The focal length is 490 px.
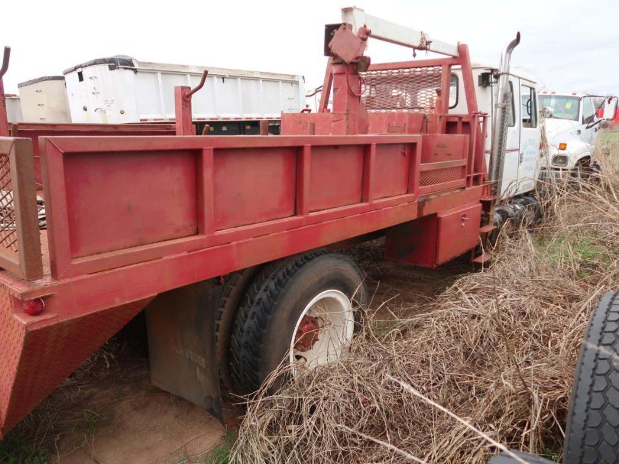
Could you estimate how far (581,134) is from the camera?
882cm

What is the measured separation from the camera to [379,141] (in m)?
3.15

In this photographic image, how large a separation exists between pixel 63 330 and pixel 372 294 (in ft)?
11.8

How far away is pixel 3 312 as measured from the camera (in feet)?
5.88

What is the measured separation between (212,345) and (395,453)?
103cm

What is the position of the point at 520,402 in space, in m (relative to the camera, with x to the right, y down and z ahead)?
(0.94, 0.76, 2.15)

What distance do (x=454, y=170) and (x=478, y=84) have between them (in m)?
1.44

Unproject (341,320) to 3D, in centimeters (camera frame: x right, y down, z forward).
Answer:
(22, 59, 322)

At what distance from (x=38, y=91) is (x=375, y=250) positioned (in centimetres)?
1183

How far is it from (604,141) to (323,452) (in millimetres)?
9883

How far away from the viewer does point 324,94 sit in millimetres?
4914

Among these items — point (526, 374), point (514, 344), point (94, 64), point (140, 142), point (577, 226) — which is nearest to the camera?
point (140, 142)

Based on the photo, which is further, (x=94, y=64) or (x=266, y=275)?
(x=94, y=64)

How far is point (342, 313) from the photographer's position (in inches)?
126

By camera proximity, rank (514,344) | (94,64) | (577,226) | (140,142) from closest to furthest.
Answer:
(140,142), (514,344), (577,226), (94,64)

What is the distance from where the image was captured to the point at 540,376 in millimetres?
2346

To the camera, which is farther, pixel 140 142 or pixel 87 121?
pixel 87 121

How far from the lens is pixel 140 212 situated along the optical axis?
1975 millimetres

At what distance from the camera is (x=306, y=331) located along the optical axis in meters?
3.02

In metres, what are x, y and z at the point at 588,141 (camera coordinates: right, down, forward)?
(5.20, -1.69, 9.04)

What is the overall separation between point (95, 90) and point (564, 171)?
10148mm

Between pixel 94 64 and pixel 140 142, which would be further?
pixel 94 64

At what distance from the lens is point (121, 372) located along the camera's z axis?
137 inches
